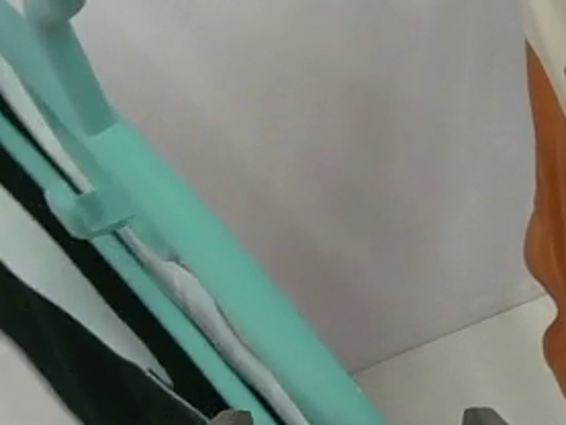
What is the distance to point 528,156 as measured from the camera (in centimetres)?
58.7

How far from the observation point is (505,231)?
2.071 ft

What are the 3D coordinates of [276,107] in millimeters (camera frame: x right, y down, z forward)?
(-2, -57, 503)

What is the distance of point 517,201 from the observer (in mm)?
613

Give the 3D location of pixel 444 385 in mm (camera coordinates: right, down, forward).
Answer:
(124, 132, 660)

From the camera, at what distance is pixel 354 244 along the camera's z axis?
59.3 cm

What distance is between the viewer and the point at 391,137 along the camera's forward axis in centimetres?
54.1

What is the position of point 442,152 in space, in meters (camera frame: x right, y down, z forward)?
(0.102, -0.037, 0.562)

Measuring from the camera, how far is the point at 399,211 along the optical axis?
1.919 feet

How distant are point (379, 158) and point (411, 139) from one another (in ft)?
0.07

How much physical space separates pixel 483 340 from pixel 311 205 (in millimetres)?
211

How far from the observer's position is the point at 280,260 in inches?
22.93

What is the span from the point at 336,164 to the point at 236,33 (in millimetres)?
112

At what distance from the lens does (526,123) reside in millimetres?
565

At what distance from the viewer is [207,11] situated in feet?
1.50
